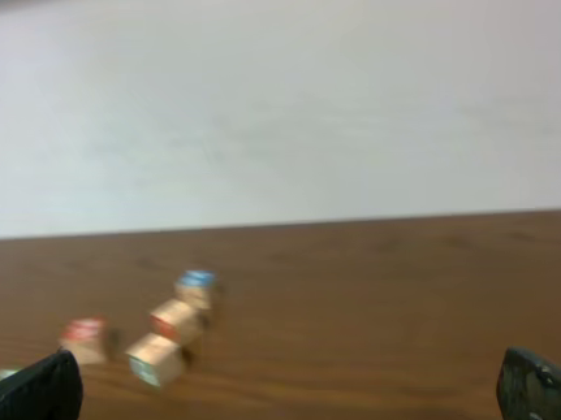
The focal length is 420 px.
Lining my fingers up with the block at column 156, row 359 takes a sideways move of 4.2 in to the left.
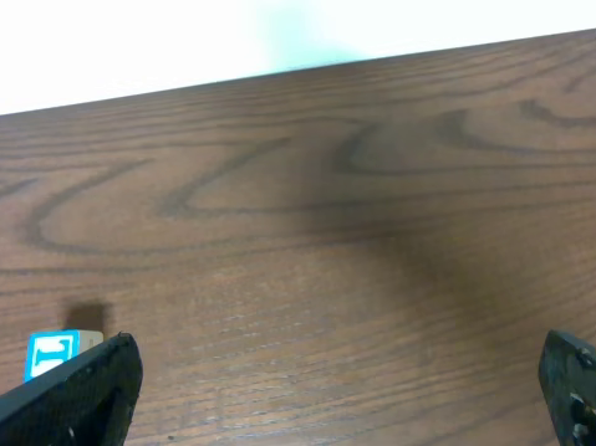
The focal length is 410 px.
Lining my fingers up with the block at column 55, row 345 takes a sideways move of 6.7 in to the left.
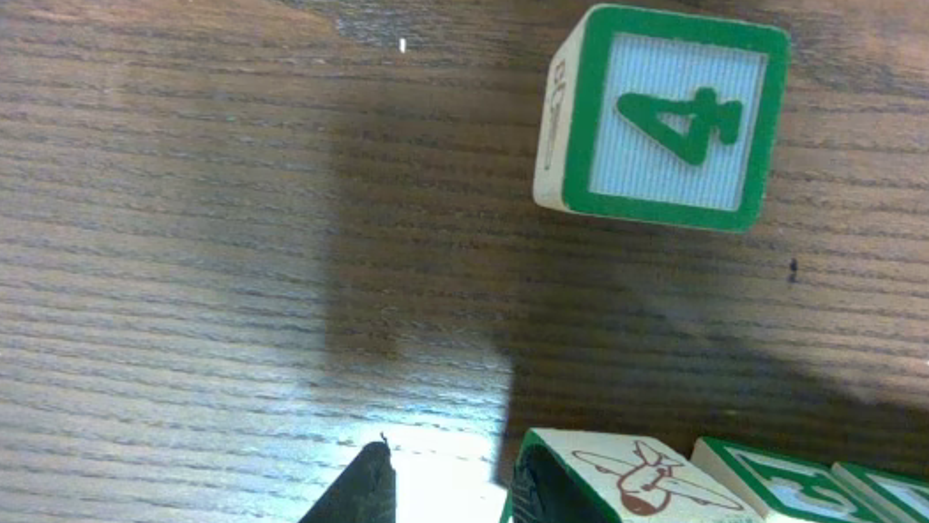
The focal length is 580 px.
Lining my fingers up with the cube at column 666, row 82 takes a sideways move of 1.2 in to the right.
